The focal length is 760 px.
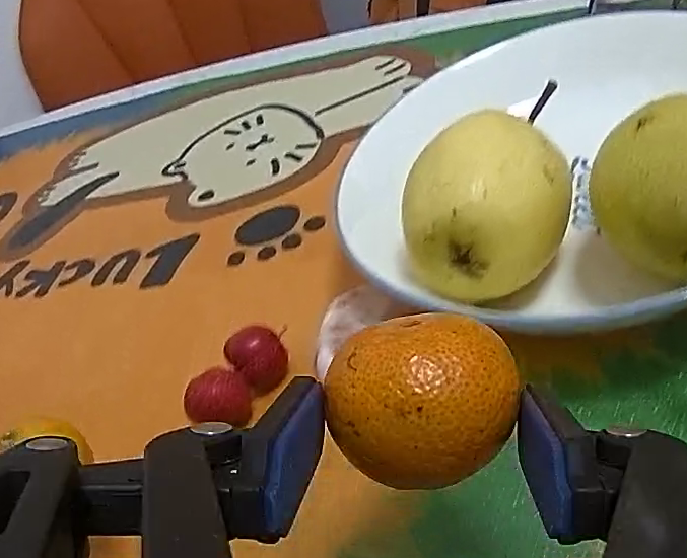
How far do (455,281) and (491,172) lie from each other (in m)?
0.038

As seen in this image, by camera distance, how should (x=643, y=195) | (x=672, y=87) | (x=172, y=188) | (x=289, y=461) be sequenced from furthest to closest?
(x=172, y=188)
(x=672, y=87)
(x=643, y=195)
(x=289, y=461)

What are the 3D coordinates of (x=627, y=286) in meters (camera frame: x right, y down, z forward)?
(0.100, 0.004, 0.254)

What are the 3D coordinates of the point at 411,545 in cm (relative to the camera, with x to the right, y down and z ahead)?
(2.0, 8.3, 22.4)

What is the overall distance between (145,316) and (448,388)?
0.897ft

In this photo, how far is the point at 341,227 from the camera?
292 millimetres

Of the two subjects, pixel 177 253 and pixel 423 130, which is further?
pixel 177 253

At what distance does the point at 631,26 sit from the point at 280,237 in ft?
0.670

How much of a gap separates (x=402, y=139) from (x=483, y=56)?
65 mm

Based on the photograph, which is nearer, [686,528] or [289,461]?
[686,528]

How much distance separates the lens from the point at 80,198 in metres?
0.527

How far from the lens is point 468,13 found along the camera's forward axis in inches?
20.40

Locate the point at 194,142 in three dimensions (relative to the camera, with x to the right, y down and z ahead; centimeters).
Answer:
(-10.6, -9.4, 52.0)

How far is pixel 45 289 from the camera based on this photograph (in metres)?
0.441

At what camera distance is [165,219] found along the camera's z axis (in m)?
0.447

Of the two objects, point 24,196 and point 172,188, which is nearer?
point 172,188

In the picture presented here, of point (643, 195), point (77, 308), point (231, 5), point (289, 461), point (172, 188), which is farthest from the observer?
point (231, 5)

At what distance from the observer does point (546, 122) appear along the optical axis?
1.121 ft

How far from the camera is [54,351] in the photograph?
15.19 inches

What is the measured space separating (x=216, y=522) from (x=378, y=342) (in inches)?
2.62

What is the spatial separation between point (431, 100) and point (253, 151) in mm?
155

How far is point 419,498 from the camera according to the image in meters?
0.236

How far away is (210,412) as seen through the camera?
279mm
